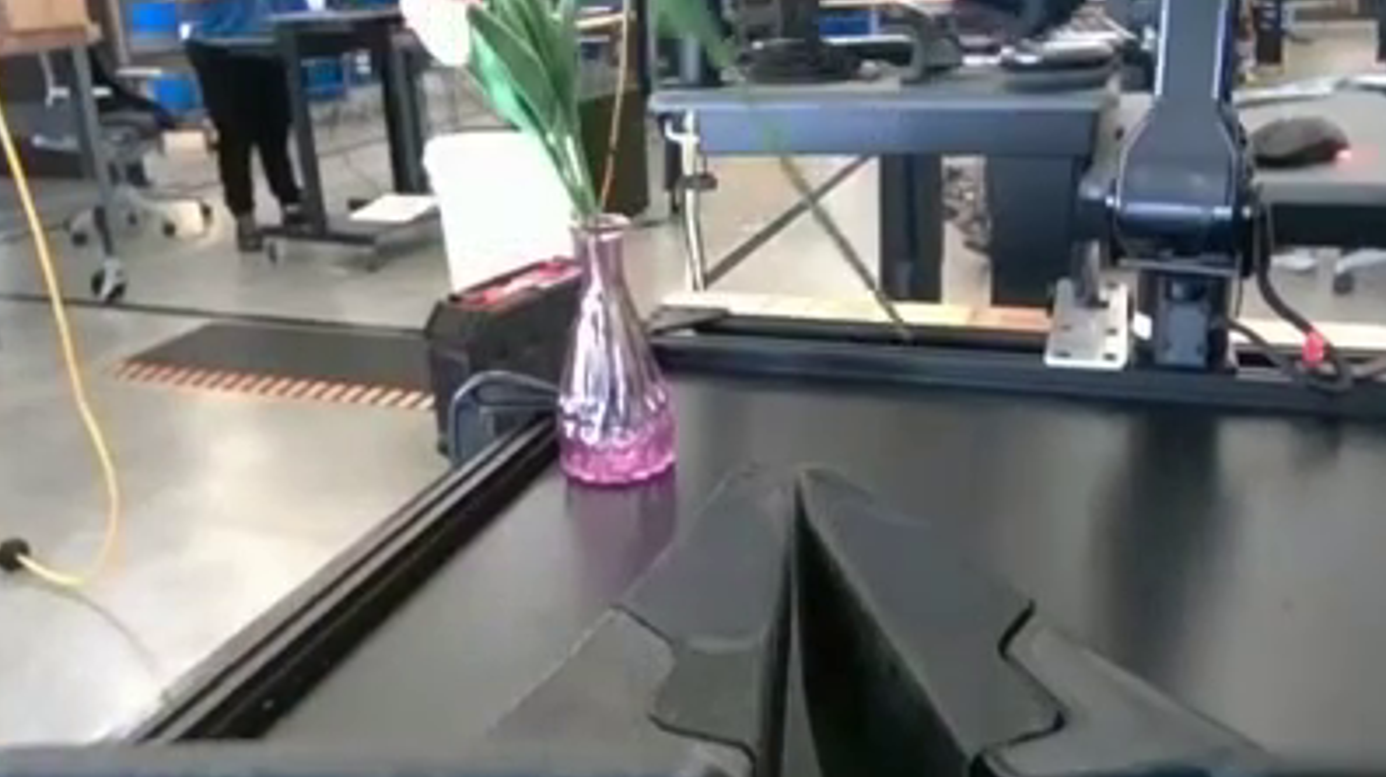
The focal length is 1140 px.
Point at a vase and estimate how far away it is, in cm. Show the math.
Position in the image: (614, 414)
Edge pixels: (616, 218), (616, 484)
Apparent size = 484 − 218 = 266 px
True size ≈ 14.8 cm
Distance = focal length × true size ÷ apparent size = 1140 × 14.8 ÷ 266 = 63.4 cm
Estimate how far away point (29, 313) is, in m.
3.998
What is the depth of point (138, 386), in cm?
328.6
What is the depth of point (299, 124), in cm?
431.2
